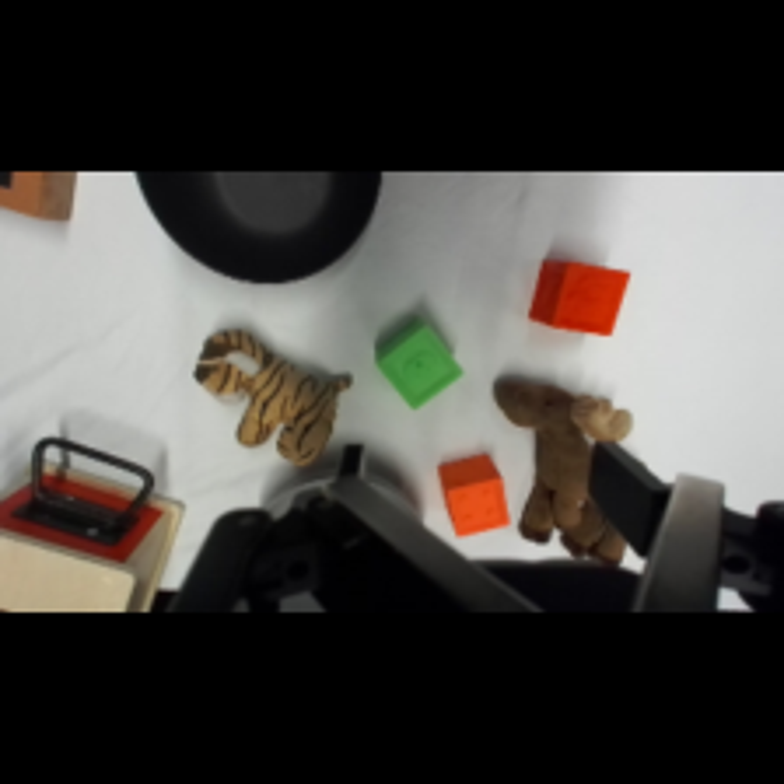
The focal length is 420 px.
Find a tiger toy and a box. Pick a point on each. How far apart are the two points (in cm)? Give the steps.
Tiger toy: pixel (271, 393), depth ~ 35.4 cm
Box: pixel (89, 491), depth ~ 41.3 cm
Gap in the image plane ~ 21.7 cm
Depth gap = 41.3 - 35.4 = 5.9 cm
Straight-line distance = sqrt(gap in the image plane**2 + depth gap**2) = sqrt(21.7**2 + 5.9**2) = 22.5 cm
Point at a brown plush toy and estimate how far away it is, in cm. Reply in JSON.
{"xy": [561, 460], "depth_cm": 40.6}
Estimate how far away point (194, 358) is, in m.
0.40
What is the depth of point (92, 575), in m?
0.34
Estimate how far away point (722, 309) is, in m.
0.41
